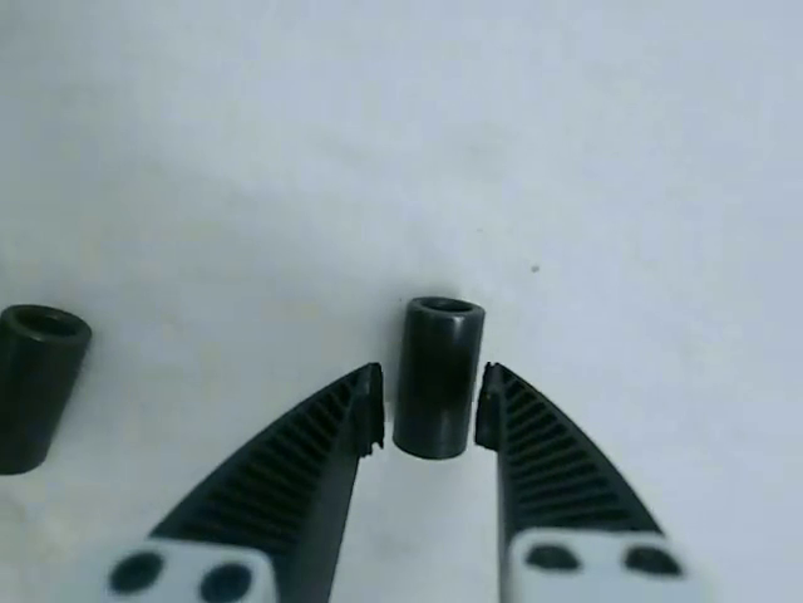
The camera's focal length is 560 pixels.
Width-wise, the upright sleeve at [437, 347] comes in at 17mm.
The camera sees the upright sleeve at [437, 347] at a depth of 119mm.
